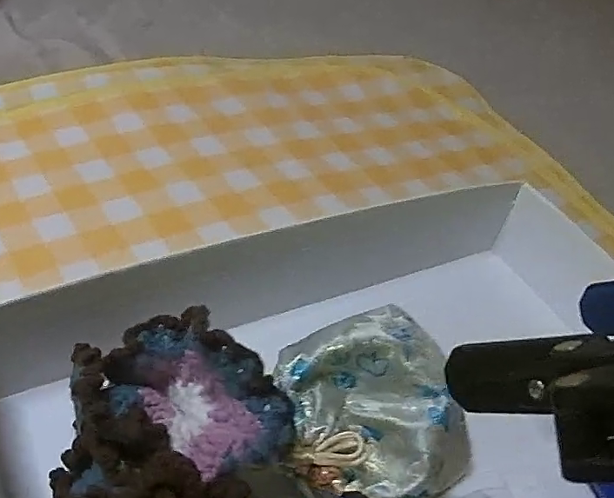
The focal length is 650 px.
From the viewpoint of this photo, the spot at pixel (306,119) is 47 cm away.
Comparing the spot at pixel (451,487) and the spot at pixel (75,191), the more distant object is the spot at pixel (75,191).
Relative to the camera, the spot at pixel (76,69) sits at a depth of 45 cm.
